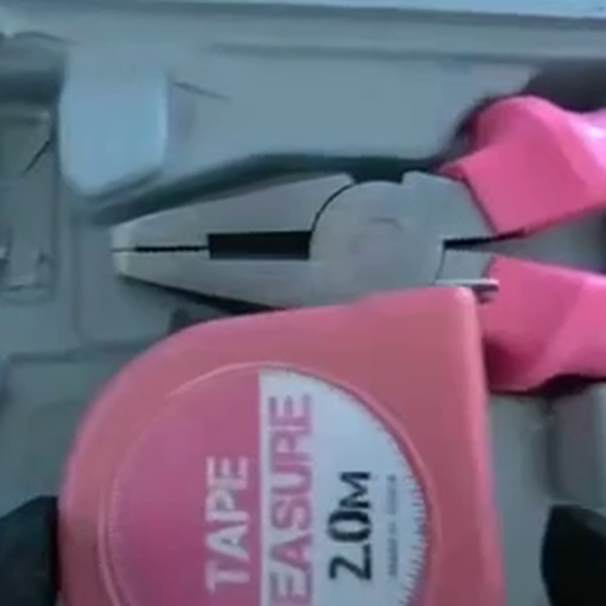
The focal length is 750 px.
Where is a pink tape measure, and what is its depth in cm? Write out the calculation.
Pixel: (281, 535)
Opposite edges: (63, 558), (496, 522)
Size in pixels = √((496 − 63)² + (558 − 522)²) = 434 px
Actual size ≈ 5.6 cm
Depth = focal length × actual size / size in pixels = 750 × 5.6 / 434 = 9.7 cm
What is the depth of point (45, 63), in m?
0.112
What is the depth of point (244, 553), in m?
0.095
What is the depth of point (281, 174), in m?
0.118
